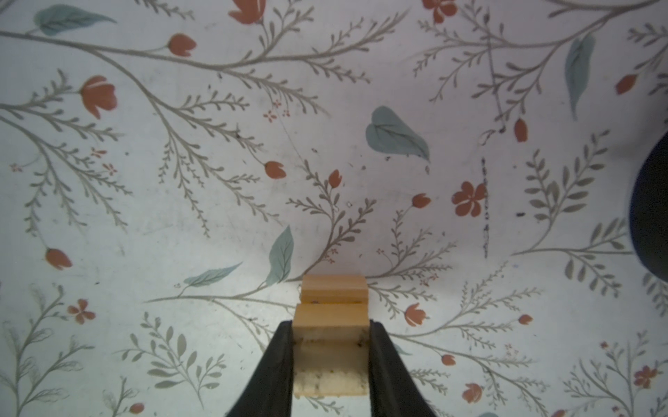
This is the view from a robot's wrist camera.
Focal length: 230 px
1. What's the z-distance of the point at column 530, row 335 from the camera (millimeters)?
approx. 124 mm
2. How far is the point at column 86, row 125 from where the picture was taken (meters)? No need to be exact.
approx. 0.10 m
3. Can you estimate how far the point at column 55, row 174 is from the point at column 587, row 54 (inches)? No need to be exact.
approx. 10 in
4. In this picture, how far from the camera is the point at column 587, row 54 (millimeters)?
approx. 104 mm
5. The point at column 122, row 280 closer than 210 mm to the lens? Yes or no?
yes
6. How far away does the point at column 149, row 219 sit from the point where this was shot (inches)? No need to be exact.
approx. 4 in
